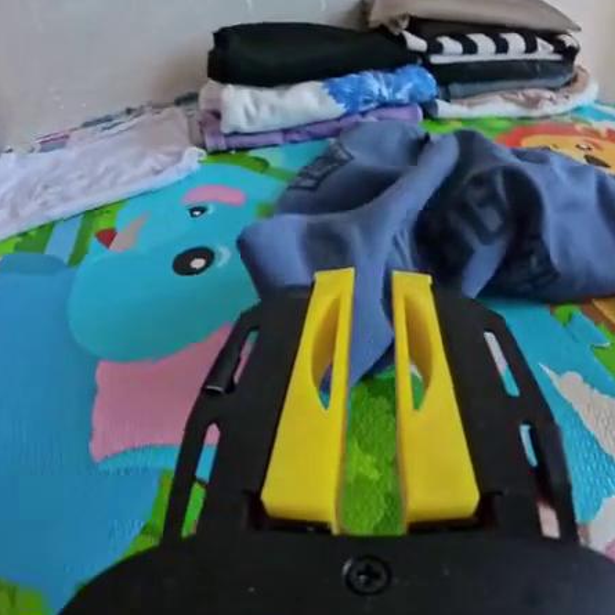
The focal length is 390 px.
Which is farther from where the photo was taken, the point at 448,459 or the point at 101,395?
the point at 101,395

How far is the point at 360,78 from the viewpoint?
2.216 feet

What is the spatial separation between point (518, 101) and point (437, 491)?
3.325ft

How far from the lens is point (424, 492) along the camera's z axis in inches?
2.50

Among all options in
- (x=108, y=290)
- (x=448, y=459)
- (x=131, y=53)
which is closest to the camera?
(x=448, y=459)

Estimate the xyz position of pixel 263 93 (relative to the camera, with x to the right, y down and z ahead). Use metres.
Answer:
(-0.095, -0.392, 0.658)

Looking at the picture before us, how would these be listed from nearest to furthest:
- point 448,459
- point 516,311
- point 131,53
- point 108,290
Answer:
1. point 448,459
2. point 516,311
3. point 108,290
4. point 131,53

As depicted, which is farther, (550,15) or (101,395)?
(550,15)

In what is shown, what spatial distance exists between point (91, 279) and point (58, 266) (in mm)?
82

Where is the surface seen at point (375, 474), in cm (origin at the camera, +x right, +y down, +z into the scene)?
(4.7, 12.7, 27.8)

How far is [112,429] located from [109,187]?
0.467m

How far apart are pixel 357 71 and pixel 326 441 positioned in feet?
2.617

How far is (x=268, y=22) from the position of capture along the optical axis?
0.802 m

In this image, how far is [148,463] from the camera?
31.8 centimetres

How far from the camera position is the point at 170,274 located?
19.22 inches

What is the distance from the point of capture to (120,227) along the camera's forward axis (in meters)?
0.574

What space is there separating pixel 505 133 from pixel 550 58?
0.258 meters

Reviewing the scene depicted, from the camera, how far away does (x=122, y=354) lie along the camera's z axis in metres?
0.402

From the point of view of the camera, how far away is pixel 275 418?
0.080m

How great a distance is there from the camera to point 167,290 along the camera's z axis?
1.532 ft

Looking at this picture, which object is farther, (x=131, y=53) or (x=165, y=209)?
(x=131, y=53)

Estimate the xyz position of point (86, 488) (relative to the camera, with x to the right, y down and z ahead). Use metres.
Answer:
(-0.198, 0.159, 0.300)

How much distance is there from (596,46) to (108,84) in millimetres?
1967
